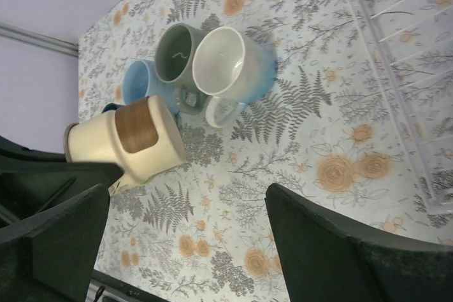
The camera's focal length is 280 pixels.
Prompt: the white mug seen at <250, 69> how wide
Reply in plain English.
Response: In reality, the white mug seen at <250, 69> is 9.3 centimeters wide.

Prompt: What is the distance between the light blue mug seen at <136, 76> and the green mug seen at <181, 39>, measured point to point? Reply in plain English.
Response: A string stretched from the light blue mug seen at <136, 76> to the green mug seen at <181, 39> would measure 13.4 centimeters.

Prompt: Need depth of the light blue mug seen at <136, 76> from the camera. Reply in plain English.
Response: From where the picture was taken, the light blue mug seen at <136, 76> is about 52.9 centimeters away.

Prompt: The white mug seen at <250, 69> or the green mug seen at <181, 39>: which one is nearer the camera? Reply in plain English.
Response: Measured from the camera, the closer of the white mug seen at <250, 69> and the green mug seen at <181, 39> is the white mug.

